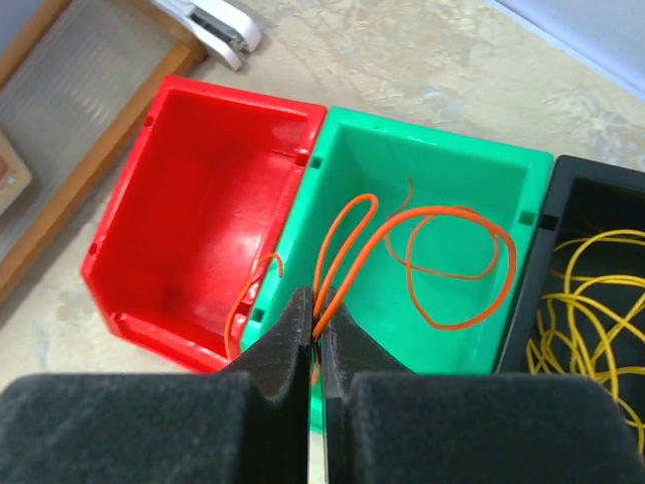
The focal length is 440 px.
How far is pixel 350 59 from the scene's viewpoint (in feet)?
1.132

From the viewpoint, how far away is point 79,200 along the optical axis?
0.363 metres

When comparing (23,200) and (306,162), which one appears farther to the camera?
(23,200)

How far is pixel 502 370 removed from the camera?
195 mm

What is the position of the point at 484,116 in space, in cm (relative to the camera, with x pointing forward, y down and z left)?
(30.6, -8.7, -11.3)

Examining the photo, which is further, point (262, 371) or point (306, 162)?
point (306, 162)

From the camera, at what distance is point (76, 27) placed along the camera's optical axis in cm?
43.5

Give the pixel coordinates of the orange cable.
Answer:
(511, 264)

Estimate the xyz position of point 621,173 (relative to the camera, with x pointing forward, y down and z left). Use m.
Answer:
(0.200, -0.031, -0.137)

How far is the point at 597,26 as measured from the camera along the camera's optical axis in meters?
0.283

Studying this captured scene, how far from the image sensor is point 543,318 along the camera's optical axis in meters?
0.255

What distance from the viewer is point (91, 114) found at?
0.400 meters

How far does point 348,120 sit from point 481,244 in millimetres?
118

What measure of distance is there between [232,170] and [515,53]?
0.225 metres

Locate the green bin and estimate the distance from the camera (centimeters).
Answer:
[429,166], 25.3 centimeters

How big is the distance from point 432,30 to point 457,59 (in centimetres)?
3.2

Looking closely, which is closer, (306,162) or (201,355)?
(306,162)

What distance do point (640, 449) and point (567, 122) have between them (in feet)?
0.653

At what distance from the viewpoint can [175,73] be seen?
1.183 ft
